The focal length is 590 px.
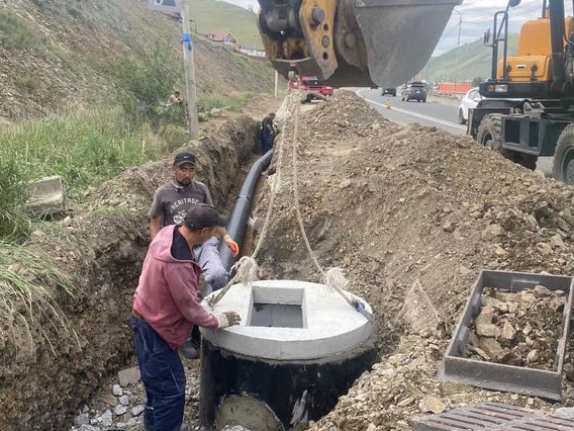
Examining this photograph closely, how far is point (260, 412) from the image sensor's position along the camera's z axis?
12.8ft

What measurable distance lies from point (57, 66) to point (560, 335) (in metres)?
15.7

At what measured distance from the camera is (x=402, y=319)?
15.5ft

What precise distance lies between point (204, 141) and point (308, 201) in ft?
9.81

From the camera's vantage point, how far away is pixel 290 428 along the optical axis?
3.87 metres

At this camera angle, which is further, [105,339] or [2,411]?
[105,339]

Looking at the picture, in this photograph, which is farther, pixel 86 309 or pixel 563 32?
pixel 563 32

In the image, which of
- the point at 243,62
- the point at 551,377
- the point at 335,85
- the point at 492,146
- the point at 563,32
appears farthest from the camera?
the point at 243,62

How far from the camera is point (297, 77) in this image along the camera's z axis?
3.85 m

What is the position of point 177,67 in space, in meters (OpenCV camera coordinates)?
(-2.30, -3.11, 12.34)

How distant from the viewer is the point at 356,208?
658cm

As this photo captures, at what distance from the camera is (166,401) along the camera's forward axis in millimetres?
3942

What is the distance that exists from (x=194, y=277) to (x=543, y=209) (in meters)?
3.16

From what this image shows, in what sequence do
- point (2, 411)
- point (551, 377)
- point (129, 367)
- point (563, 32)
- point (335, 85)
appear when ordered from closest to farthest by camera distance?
point (551, 377)
point (2, 411)
point (335, 85)
point (129, 367)
point (563, 32)

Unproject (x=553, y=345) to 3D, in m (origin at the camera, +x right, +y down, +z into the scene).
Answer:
(1.46, 0.71, 3.23)

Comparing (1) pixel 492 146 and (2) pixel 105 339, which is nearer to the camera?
(2) pixel 105 339

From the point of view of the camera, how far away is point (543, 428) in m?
2.45

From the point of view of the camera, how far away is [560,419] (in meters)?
2.56

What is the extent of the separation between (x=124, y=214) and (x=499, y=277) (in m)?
3.30

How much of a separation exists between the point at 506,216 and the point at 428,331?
61.6 inches

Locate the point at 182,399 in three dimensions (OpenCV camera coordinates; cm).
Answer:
(-71, 124, 400)

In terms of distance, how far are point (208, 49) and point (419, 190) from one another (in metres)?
36.1

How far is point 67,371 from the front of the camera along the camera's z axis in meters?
4.24
